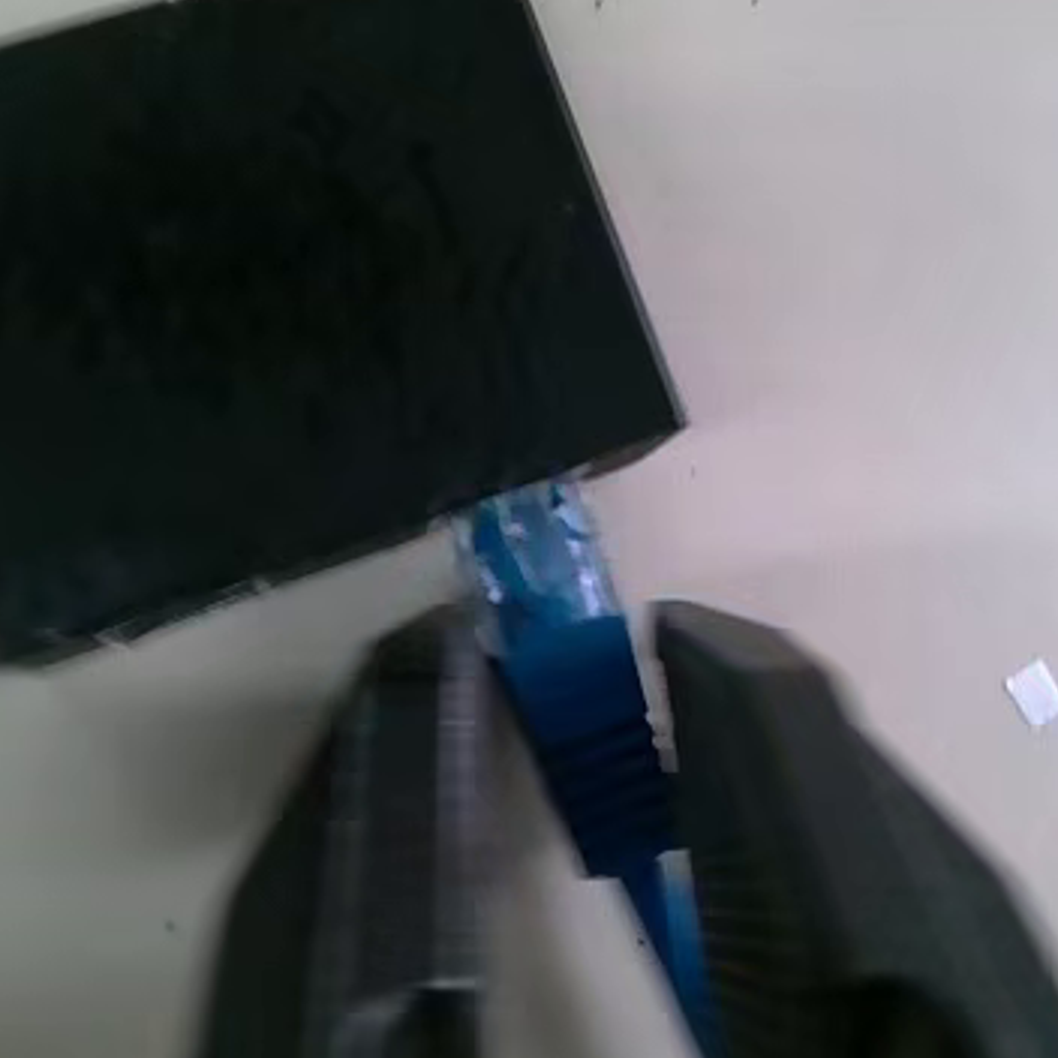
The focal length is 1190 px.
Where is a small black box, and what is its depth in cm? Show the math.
Location: (244, 281)
Edges: (150, 7), (341, 558)
Size in pixels = sqrt((341 - 150)**2 + (558 - 7)**2) = 583 px
Real size ~ 4.5 cm
Distance = focal length * real size / size in pixels = 1190 * 4.5 / 583 = 9.2 cm
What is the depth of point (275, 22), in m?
0.09
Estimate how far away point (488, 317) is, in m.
0.09
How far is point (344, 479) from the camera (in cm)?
8.8
